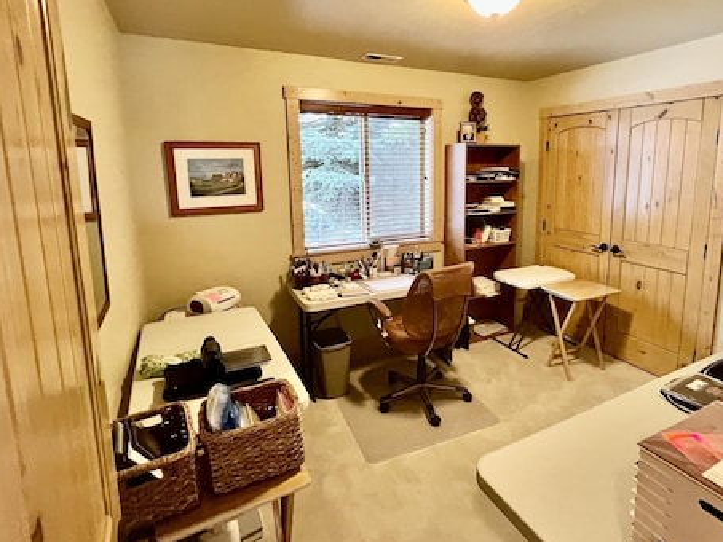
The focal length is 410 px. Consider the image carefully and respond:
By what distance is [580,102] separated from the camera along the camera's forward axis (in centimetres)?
318

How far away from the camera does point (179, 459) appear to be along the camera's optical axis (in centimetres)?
116

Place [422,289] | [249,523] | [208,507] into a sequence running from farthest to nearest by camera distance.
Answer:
[422,289]
[249,523]
[208,507]

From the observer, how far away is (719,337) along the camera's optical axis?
256 centimetres

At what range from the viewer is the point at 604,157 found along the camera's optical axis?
121 inches

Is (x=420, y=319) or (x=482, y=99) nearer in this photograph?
(x=420, y=319)

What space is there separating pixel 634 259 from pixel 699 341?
28.1 inches

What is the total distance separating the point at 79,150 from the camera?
1480 millimetres

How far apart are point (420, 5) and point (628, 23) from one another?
1.25 metres

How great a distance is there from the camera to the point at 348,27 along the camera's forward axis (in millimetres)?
2308

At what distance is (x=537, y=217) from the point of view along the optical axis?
152 inches

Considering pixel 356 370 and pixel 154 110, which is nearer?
pixel 154 110

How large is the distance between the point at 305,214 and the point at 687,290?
9.36 feet

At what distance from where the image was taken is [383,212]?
355cm

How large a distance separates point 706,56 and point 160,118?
3.53m

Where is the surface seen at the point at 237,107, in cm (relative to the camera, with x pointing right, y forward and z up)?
(-84, 283, 114)

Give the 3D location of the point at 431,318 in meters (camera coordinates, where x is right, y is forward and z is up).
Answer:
(0.46, 2.60, -0.28)

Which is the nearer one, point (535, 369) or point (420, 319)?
point (420, 319)

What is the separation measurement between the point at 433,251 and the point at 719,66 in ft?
7.98

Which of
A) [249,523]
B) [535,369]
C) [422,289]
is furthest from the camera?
[535,369]

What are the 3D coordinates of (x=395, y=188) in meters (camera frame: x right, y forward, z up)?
(0.31, 3.55, 0.74)

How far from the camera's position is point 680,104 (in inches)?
98.3

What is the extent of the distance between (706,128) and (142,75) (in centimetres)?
362
